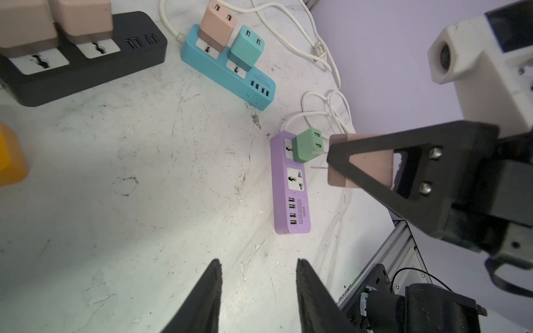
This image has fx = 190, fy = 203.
Q: Is the width of the purple power strip @ (289, 185) above 9 cm?
(1) Yes
(2) No
A: (2) No
Q: From the image, estimate how long the purple power strip @ (289, 185) really is.
(1) 50.2 cm
(2) 15.7 cm
(3) 23.1 cm
(4) 34.1 cm
A: (2) 15.7 cm
Q: I need the width of the green plug @ (308, 142).
(1) 2.1 cm
(2) 5.2 cm
(3) 3.3 cm
(4) 1.4 cm
A: (2) 5.2 cm
Q: how far away is the socket @ (254, 87) from the camera in this shot
(1) 6.6 cm
(2) 31.7 cm
(3) 14.5 cm
(4) 3.0 cm
A: (2) 31.7 cm
